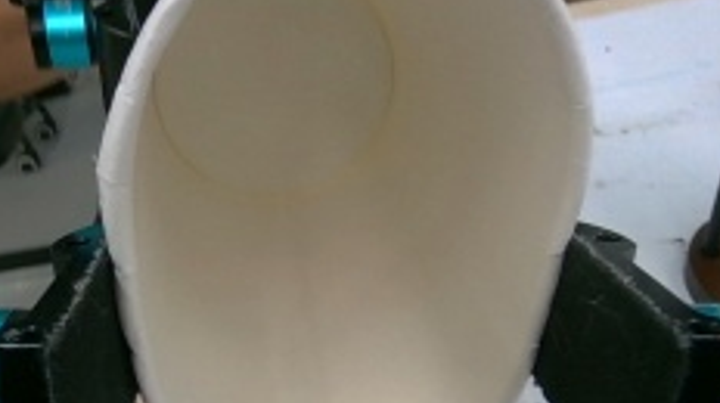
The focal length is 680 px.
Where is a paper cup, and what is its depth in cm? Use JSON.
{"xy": [349, 131], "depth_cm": 16.0}
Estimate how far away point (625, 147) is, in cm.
39.3
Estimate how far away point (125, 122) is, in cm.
7.7
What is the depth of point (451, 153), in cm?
12.3
